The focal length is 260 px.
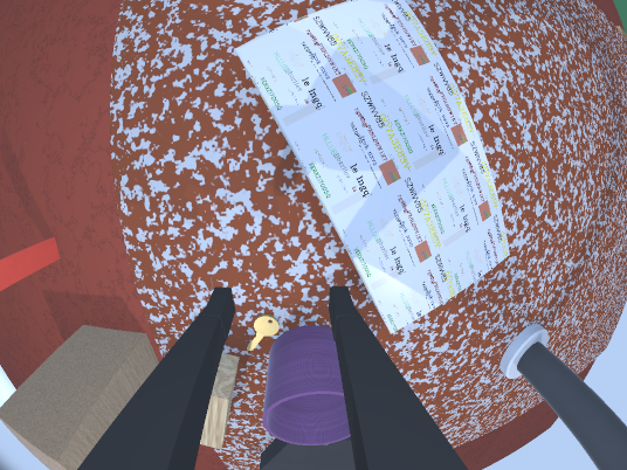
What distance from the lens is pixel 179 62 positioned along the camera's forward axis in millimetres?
155

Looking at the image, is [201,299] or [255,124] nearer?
[255,124]

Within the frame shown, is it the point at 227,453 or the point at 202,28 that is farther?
the point at 227,453

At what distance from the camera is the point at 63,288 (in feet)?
3.45

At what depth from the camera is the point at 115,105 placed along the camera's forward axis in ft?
0.52

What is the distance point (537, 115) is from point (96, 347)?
1770 millimetres

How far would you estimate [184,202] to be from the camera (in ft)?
0.61

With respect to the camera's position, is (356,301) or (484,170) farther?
(356,301)

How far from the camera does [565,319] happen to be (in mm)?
276

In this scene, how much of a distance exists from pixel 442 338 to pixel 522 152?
0.21 m

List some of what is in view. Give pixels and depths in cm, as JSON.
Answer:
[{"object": "key", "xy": [263, 329], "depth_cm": 21.9}, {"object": "box", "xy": [384, 149], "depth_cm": 14.1}, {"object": "mug", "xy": [301, 375], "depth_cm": 16.4}]

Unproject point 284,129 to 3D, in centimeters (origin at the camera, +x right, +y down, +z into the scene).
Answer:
(-1.6, -5.9, 13.4)

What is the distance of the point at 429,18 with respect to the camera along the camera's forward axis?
15.6cm

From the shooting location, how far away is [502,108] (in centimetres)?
18.2

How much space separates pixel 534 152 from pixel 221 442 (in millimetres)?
447

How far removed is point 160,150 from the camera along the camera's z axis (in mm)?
174

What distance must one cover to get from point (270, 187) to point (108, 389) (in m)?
1.24

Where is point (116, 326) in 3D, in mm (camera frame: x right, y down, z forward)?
(-1143, 555, 1137)
